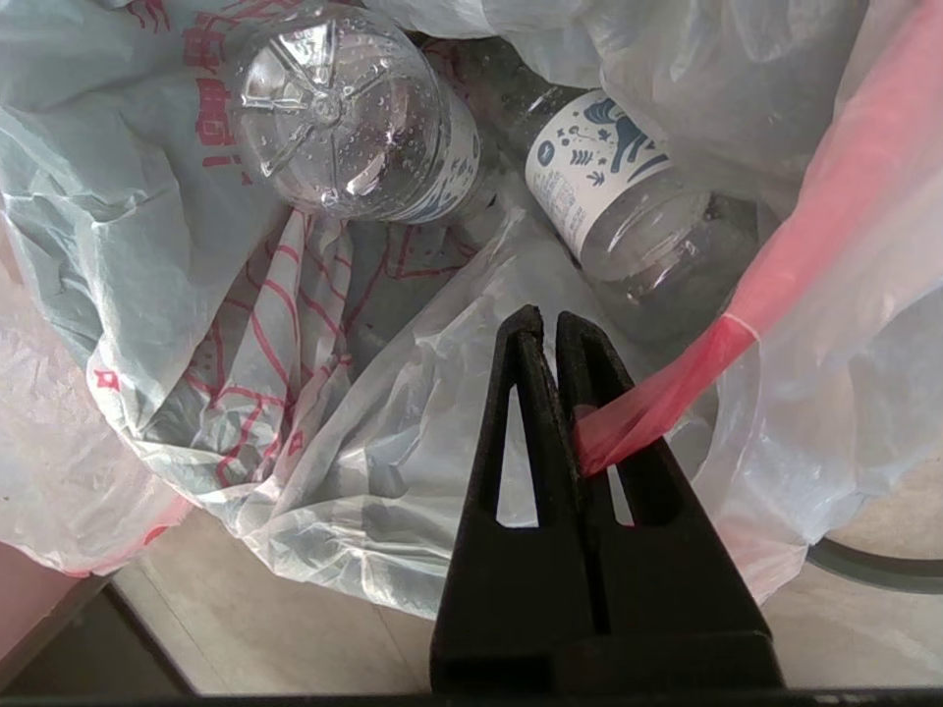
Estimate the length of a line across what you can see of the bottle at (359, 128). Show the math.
Physical size ≈ 6.3 cm
Opposite edges: (281, 196), (430, 68)
Size in pixels = √((430 − 281)² + (196 − 68)²) = 196 px
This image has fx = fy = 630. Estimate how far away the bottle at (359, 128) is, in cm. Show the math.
Depth = focal length × physical size ÷ size in pixels = 630 × 6.3 ÷ 196 = 20.2 cm
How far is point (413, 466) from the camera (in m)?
0.21
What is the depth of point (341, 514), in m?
0.20
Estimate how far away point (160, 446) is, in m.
0.20
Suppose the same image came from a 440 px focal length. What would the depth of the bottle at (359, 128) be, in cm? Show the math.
Depth = focal length × physical size ÷ size in pixels = 440 × 6.3 ÷ 196 = 14.1 cm
